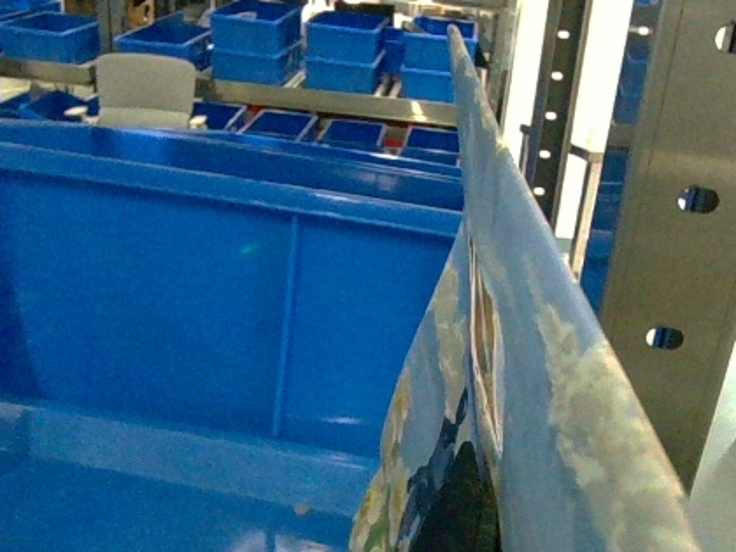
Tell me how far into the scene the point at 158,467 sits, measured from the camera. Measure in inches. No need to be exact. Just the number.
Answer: 17
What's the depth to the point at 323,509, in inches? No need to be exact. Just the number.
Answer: 16
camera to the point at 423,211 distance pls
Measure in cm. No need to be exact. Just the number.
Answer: 39
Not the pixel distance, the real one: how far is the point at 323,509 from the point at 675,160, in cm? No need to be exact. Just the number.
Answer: 29
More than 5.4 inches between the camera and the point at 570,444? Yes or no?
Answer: no
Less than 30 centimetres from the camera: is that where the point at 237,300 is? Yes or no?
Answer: no
